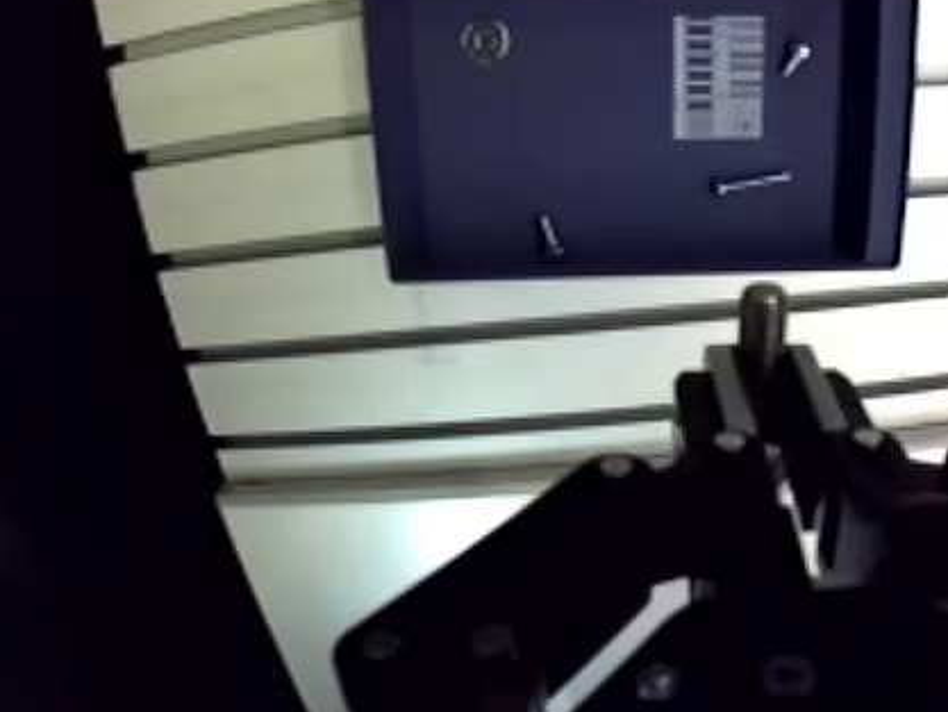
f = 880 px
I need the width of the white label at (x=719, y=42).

Probably around 1.4 in.

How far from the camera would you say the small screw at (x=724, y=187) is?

Somewhere near 13.9 in.

